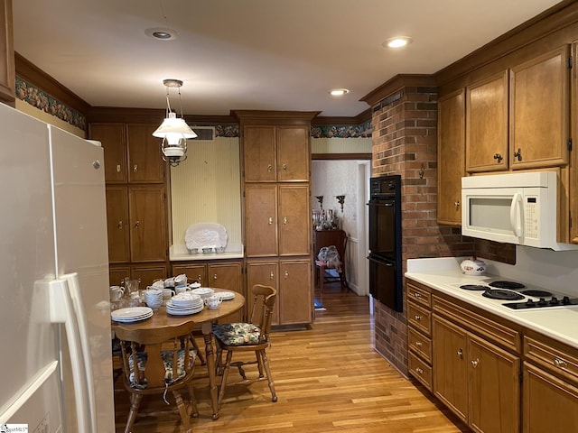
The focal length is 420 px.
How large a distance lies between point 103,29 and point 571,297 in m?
3.16

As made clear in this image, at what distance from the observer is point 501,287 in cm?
283

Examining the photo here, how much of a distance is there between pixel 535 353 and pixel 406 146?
73.9 inches

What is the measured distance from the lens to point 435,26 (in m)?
2.39

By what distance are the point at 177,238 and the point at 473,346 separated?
3533mm

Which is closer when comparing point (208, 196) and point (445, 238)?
point (445, 238)

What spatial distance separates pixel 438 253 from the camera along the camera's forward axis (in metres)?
3.54

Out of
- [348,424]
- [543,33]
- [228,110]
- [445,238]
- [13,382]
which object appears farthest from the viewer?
[228,110]

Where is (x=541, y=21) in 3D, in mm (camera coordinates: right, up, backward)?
(1378, 1068, -2293)

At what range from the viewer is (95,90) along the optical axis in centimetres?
377

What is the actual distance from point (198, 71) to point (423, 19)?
66.0 inches

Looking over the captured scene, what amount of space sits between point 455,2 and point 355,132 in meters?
3.25

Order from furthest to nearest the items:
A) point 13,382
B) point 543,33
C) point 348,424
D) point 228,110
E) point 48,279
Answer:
point 228,110
point 348,424
point 543,33
point 48,279
point 13,382

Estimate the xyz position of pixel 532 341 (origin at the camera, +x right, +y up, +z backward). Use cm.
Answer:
(119, -61, -205)

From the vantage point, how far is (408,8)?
7.02ft

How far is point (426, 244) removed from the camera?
3508mm

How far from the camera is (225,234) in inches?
199

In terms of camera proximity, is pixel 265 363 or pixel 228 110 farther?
pixel 228 110

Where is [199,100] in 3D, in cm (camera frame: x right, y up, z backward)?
(-89, 115, -416)

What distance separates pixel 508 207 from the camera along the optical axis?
2.53m

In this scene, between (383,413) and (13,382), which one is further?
(383,413)

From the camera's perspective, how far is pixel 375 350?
13.8ft

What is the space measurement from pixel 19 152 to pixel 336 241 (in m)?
6.47
